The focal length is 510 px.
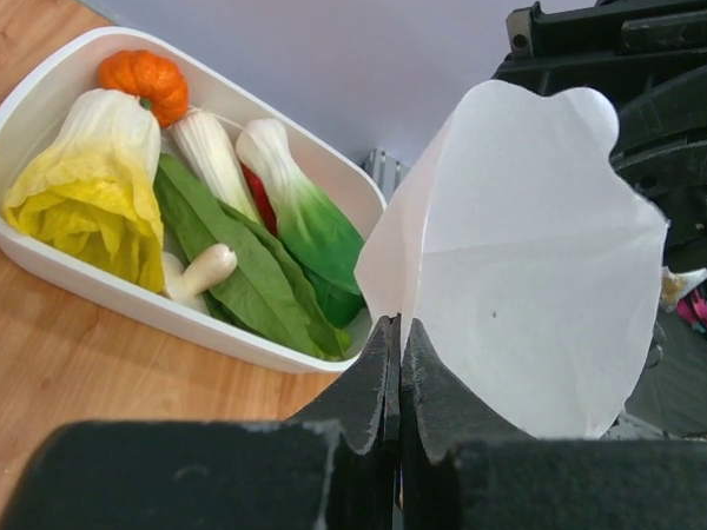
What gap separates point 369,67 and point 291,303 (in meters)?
0.390

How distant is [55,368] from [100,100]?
0.229 m

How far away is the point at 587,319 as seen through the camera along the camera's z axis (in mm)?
148

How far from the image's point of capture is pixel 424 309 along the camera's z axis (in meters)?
0.149

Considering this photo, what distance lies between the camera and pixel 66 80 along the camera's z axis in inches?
18.66

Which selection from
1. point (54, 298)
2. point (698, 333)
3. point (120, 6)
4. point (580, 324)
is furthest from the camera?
point (698, 333)

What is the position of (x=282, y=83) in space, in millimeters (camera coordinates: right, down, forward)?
(-99, -259, 738)

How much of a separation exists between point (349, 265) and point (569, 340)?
1.193 feet

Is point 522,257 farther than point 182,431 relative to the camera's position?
Yes

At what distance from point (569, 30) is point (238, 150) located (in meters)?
0.430

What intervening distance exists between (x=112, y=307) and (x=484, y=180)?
0.374m

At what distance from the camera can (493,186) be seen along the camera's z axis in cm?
16.3

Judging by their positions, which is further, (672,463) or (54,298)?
(54,298)

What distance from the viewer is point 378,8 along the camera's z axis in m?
0.641

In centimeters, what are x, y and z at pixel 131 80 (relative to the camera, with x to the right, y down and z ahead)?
(-20.6, -17.3, 49.7)

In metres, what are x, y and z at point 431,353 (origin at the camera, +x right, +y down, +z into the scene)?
(0.017, 0.019, 0.110)

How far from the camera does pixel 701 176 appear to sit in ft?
0.593

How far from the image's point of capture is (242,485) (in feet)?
0.106

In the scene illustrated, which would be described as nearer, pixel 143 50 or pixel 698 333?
pixel 143 50

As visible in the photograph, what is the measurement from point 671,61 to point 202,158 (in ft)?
1.506

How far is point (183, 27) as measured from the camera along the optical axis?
27.01 inches

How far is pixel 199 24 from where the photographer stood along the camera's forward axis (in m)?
0.680

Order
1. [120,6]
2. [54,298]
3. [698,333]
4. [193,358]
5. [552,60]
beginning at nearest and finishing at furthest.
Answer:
1. [552,60]
2. [54,298]
3. [193,358]
4. [120,6]
5. [698,333]
